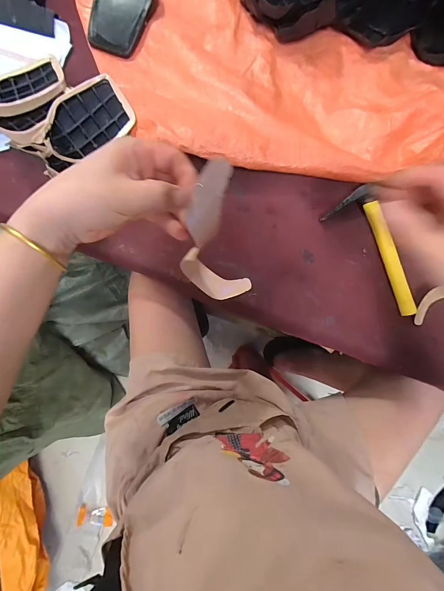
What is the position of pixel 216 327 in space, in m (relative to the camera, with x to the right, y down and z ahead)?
(-0.022, 0.123, 1.127)

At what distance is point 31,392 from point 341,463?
61.2cm

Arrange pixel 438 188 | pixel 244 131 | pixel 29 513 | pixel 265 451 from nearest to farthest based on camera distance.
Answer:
pixel 438 188, pixel 265 451, pixel 244 131, pixel 29 513

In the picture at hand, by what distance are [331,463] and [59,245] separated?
1.426 ft

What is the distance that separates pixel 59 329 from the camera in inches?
30.93

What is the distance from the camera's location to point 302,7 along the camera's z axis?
0.413m

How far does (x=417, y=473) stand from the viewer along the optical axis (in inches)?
40.89

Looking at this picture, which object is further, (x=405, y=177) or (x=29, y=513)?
(x=29, y=513)

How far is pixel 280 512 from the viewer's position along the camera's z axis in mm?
215

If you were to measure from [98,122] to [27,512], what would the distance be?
1116mm

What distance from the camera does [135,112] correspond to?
415mm

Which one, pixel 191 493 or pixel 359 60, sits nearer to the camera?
pixel 191 493

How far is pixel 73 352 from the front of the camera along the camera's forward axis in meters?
0.771

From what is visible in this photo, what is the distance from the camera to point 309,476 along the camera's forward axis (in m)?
0.278

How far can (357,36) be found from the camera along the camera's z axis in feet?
1.501

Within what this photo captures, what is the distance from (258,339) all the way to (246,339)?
4.8 centimetres

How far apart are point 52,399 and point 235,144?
0.669m

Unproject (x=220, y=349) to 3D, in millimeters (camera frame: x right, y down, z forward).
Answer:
(-6, 208, 1132)

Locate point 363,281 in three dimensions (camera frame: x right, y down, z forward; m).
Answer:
(0.206, -0.020, 0.431)

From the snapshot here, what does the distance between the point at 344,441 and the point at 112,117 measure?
1.919 feet

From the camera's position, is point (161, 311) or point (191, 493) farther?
point (161, 311)

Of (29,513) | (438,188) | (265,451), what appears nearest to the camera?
(438,188)

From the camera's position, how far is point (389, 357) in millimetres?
426
